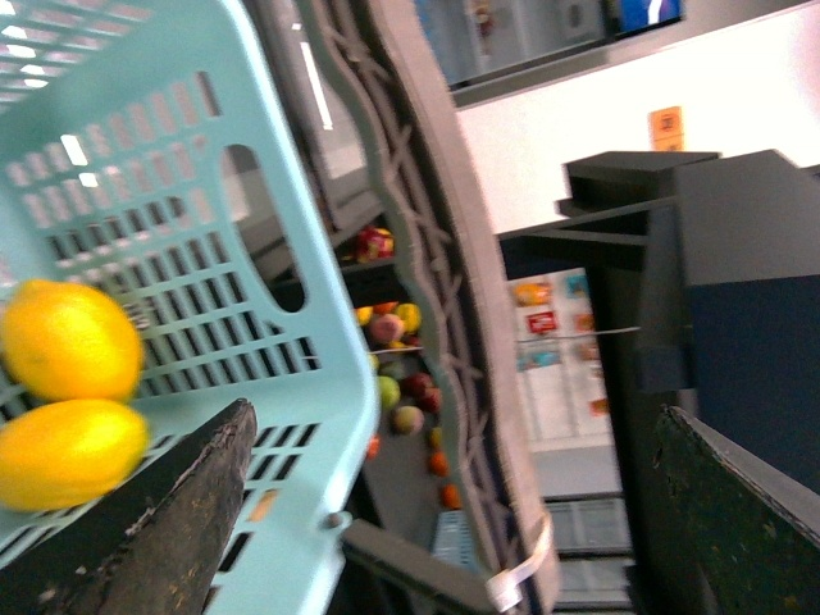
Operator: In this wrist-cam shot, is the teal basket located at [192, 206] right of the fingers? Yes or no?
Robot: no
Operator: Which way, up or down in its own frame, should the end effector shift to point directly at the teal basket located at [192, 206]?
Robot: down
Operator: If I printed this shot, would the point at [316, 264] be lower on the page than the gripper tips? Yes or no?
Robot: no
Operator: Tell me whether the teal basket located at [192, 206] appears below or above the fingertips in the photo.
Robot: above
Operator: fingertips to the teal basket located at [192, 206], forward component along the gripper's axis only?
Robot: 227 mm
